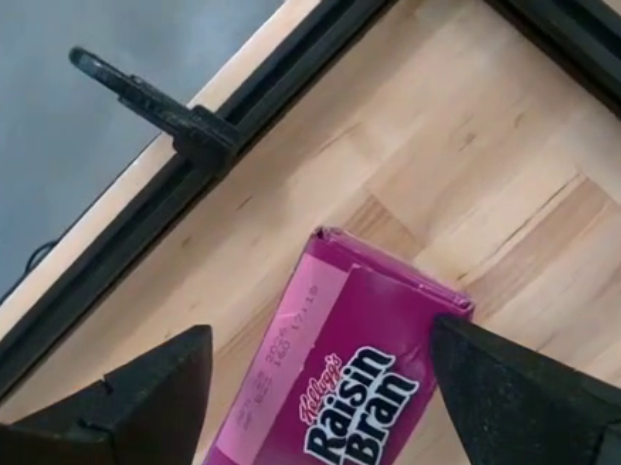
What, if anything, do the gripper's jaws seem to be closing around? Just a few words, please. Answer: A small Raisin Bran box
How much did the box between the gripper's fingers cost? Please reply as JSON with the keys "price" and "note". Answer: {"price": null, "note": "The photo doesn't show what it cost, so I can't tell."}
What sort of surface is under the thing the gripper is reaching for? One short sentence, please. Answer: It is on a light wooden surface.
